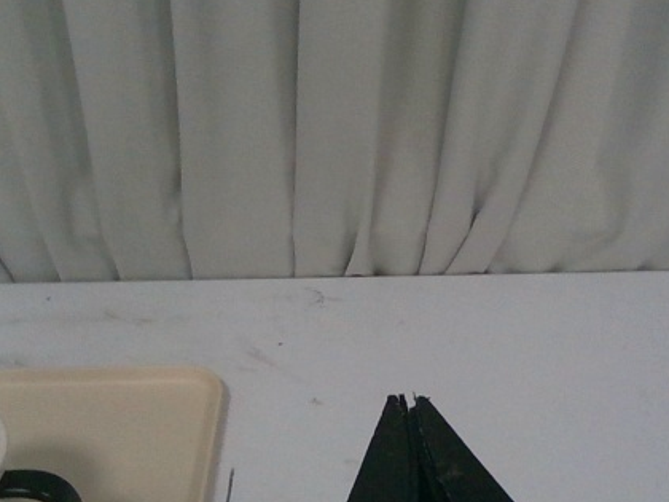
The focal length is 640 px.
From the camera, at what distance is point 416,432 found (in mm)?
89

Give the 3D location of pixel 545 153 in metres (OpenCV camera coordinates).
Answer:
(0.180, -0.083, 0.543)

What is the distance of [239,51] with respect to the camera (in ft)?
1.57

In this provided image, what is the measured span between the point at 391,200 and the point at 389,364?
0.480 feet

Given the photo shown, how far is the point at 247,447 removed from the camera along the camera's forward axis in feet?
1.40

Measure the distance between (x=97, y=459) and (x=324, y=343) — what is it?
7.76 inches

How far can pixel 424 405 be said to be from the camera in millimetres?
94

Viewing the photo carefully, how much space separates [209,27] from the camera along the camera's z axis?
464mm

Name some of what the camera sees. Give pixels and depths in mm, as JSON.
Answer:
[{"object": "plate", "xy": [163, 426], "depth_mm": 444}]

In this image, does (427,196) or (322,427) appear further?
(427,196)

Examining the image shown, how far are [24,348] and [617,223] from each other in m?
0.53

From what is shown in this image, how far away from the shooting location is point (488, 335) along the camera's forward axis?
546mm

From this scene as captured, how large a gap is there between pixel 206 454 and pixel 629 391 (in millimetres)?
322

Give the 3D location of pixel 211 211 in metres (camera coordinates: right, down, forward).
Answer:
(-0.108, -0.035, 0.556)

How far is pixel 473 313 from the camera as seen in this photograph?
0.57 metres

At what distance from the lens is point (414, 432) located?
89 millimetres

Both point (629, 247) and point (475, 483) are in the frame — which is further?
point (629, 247)

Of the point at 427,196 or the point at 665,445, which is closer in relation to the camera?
the point at 665,445
